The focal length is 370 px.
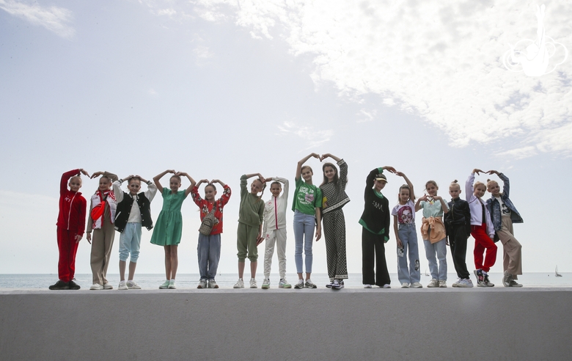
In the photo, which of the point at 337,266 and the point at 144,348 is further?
the point at 337,266

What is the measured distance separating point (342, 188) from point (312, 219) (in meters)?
0.60

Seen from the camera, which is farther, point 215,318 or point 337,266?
point 337,266

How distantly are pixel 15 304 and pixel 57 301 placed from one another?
17.0 inches

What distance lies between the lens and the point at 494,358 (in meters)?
4.15

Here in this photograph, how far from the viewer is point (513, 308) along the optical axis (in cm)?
430

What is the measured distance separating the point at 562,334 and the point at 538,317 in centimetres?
36

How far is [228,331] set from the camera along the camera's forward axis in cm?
395

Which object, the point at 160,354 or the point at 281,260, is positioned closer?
the point at 160,354

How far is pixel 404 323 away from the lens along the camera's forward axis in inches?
161

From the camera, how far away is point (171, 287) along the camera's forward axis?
15.5ft

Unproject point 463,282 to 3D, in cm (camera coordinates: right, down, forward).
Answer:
(237, 135, 498)

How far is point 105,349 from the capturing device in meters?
3.88

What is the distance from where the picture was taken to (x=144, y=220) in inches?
201

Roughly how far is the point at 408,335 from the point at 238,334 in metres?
1.85

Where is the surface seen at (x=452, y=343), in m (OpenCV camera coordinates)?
(1.84, 1.80, 4.12)

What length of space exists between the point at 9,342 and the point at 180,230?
6.98 feet

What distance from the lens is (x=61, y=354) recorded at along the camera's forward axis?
3.87 m

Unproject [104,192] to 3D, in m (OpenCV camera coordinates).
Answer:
(-2.52, 0.17, 5.20)

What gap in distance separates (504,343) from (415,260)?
1.37 meters

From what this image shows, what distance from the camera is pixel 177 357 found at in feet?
12.7
